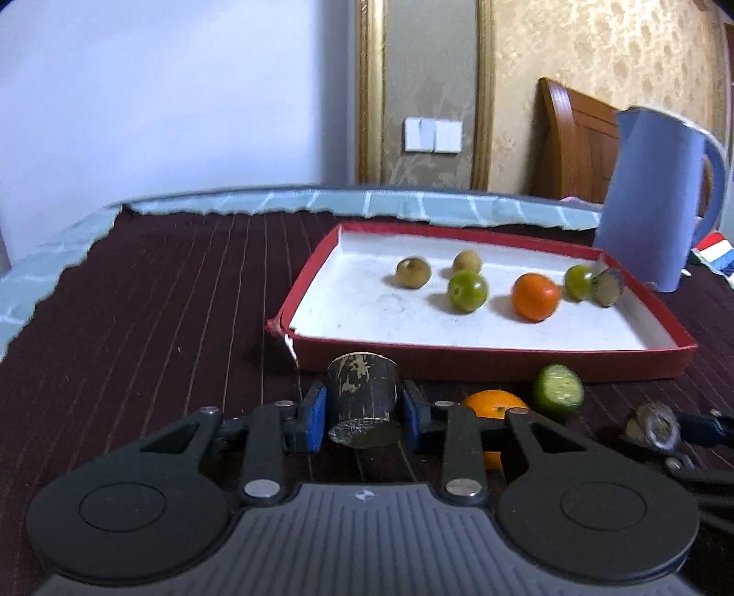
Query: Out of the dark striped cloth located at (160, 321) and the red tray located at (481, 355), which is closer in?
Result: The red tray
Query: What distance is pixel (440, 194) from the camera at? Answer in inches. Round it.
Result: 23 in
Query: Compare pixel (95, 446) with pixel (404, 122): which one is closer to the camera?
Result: Pixel (95, 446)
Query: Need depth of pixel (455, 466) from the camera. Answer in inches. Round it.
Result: 3 in
